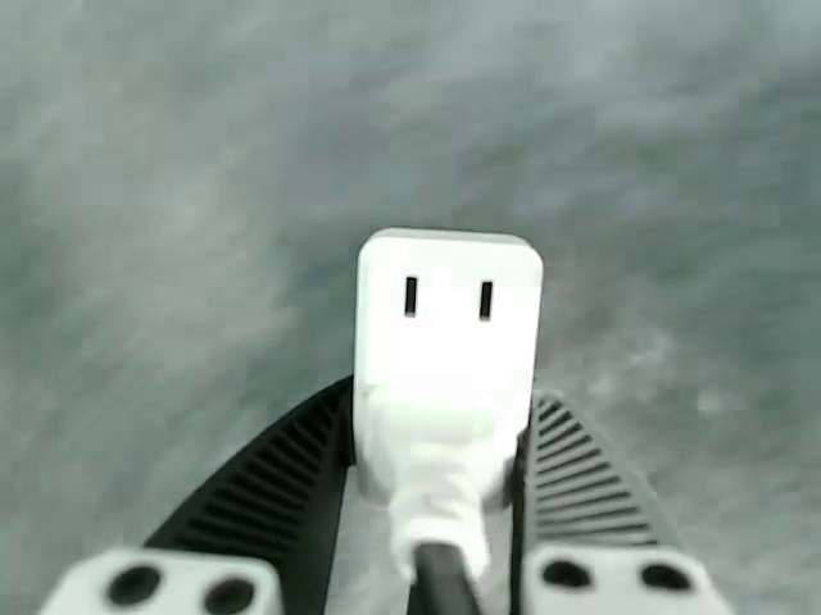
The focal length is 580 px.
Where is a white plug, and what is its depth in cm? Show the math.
Pixel: (449, 300)
Edge pixels: (440, 541), (451, 232)
Apparent size = √((451 − 440)² + (541 − 232)²) = 309 px
Actual size ≈ 4.9 cm
Depth = focal length × actual size ÷ apparent size = 580 × 4.9 ÷ 309 = 9.2 cm
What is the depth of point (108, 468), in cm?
14.1
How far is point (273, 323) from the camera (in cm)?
12.3
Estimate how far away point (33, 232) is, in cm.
11.8
